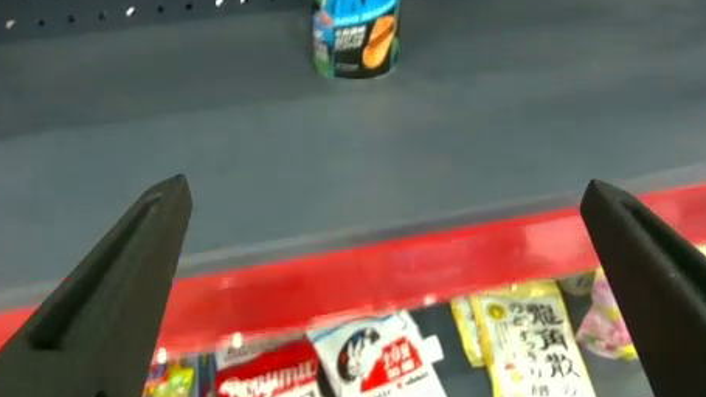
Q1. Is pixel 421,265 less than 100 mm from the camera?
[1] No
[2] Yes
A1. 1

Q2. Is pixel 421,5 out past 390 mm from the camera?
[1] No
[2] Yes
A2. 2

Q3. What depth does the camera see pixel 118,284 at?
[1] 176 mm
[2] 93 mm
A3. 2

